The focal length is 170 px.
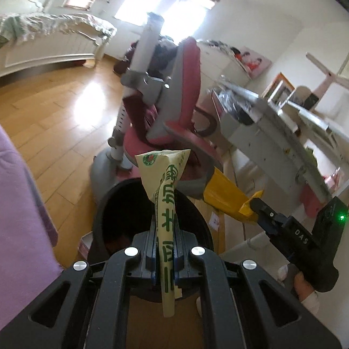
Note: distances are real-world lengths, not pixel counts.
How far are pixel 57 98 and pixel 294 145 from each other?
5.298 feet

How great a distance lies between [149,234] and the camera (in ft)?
0.301

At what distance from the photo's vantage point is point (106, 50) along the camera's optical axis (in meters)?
2.506

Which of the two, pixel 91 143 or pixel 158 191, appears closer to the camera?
pixel 158 191

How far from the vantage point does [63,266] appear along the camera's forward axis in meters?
0.467

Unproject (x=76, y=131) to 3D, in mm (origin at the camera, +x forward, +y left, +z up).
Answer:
(992, 684, 310)

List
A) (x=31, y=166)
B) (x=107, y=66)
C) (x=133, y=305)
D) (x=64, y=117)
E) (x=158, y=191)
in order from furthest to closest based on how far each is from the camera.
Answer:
(x=107, y=66) > (x=64, y=117) > (x=31, y=166) > (x=133, y=305) > (x=158, y=191)

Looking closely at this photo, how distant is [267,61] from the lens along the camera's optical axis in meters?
1.757

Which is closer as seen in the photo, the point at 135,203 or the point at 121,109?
the point at 135,203

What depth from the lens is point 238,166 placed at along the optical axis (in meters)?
1.310

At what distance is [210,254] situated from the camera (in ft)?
0.242

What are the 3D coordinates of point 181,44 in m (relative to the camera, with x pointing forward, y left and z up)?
(0.367, -0.027, 0.373)

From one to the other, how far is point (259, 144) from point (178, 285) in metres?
0.400

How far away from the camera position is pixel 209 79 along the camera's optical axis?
1.883m

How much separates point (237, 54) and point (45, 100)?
2.485 metres

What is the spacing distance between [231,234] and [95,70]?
2594mm

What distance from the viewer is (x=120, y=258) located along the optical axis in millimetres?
69
